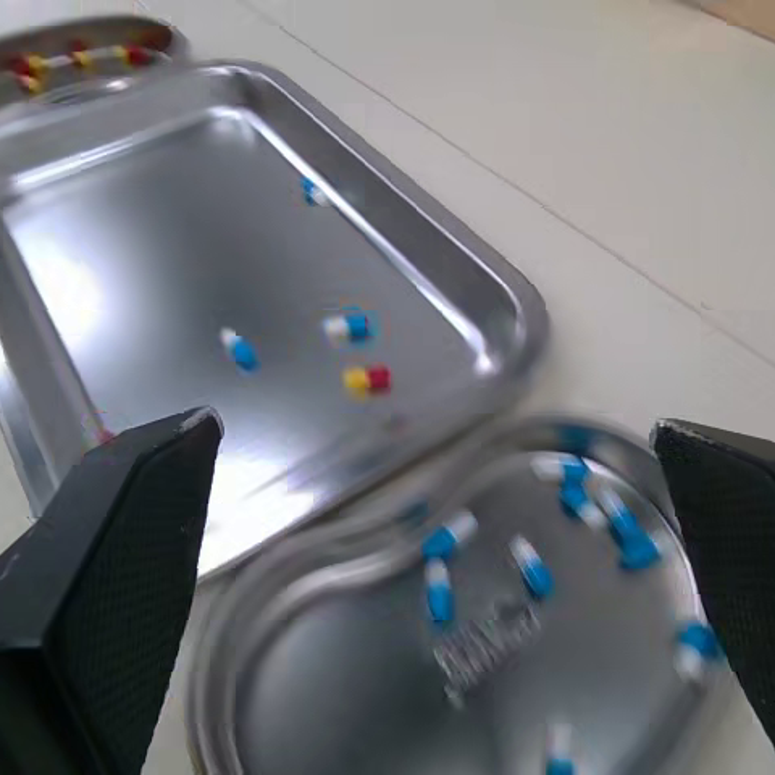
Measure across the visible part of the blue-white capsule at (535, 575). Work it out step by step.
Physical span ≈ 2.3 cm
Endpoints: (516, 536), (547, 597)
Span in pixels = √((547 - 516)² + (597 - 536)²) = 68 px
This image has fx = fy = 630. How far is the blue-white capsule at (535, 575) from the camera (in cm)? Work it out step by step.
Depth = focal length × physical span / span in pixels = 630 × 2.3 / 68 = 21.3 cm
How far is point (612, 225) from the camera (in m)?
0.34
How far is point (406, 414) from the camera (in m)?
0.26
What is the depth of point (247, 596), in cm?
20.7
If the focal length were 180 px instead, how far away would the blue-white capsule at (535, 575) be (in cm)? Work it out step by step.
Depth = focal length × physical span / span in pixels = 180 × 2.3 / 68 = 6.1 cm
